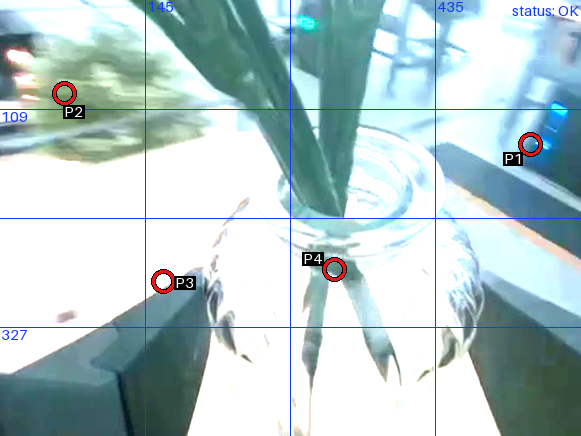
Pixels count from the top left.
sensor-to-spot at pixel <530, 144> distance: 2.647 m
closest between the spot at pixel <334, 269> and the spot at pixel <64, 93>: The spot at pixel <334, 269>
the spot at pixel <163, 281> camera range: 0.444 m
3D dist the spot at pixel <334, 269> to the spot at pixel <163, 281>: 0.391 m
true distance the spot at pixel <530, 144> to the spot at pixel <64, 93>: 2.837 m
